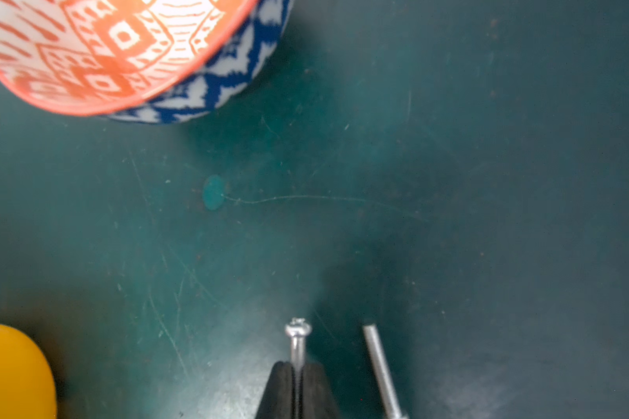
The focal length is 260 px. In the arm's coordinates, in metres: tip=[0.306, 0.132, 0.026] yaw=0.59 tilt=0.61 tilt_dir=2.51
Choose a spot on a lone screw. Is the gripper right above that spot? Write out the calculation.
Lone screw: pixel (298, 335)
Where the gripper would land: (290, 380)
Error right in the image ≈ 0.004 m
Error up in the image ≈ 0.017 m
Image right, in the arm's axes = (cos(yaw), sin(yaw)) = (cos(0.59), sin(0.59)) = (0.831, 0.556)
Image up, in the arm's axes = (-sin(yaw), cos(yaw)) = (-0.556, 0.831)
Move = error right × image right + error up × image up = 0.004 × (0.831, 0.556) + 0.017 × (-0.556, 0.831) = (-0.006, 0.016) m
Target = tip + move = (0.306, 0.132) + (-0.006, 0.016) = (0.300, 0.148) m
Distance to move = √((-0.006)² + 0.016²) = 0.017 m
Lined up (within 0.02 m)? 0.017 < 0.02, so yes
